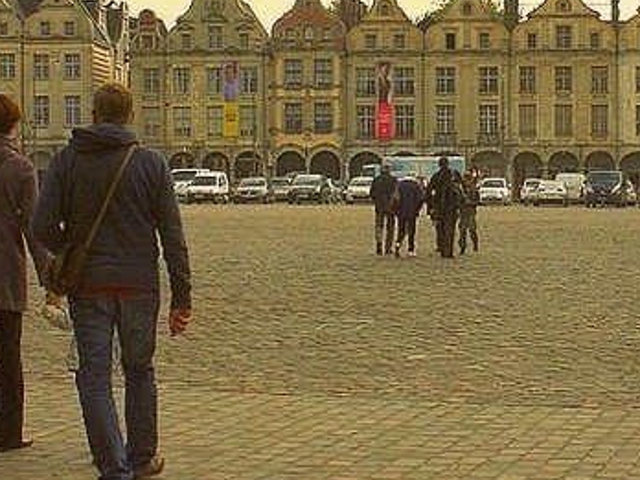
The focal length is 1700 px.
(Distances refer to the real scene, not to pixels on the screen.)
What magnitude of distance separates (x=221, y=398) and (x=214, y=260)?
657 inches

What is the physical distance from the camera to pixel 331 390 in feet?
37.3

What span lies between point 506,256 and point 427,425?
19.7 m

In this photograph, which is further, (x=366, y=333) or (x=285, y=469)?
(x=366, y=333)

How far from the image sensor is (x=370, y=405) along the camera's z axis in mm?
10626

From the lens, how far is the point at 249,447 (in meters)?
9.09

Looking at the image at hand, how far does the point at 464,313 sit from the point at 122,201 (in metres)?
10.0

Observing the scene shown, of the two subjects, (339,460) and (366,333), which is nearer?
(339,460)

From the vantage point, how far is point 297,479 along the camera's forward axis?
816 cm

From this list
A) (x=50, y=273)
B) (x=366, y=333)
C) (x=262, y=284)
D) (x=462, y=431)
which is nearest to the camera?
(x=50, y=273)

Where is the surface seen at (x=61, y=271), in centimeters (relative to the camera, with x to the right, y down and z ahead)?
(-112, 13, 760)

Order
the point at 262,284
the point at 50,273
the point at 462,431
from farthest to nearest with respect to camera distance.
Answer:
the point at 262,284, the point at 462,431, the point at 50,273

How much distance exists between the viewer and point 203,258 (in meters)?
28.3

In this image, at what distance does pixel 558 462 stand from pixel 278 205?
6971cm

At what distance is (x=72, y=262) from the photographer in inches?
299

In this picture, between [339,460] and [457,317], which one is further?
[457,317]

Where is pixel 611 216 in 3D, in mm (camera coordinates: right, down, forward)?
(9964, -803, 57784)

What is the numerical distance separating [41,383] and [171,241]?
14.2ft

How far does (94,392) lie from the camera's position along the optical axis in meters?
7.54

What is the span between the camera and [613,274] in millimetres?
23688

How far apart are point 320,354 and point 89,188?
20.0 ft

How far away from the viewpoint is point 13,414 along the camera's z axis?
29.6 feet

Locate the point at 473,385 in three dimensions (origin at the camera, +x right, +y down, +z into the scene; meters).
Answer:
(1.04, 0.99, 11.56)
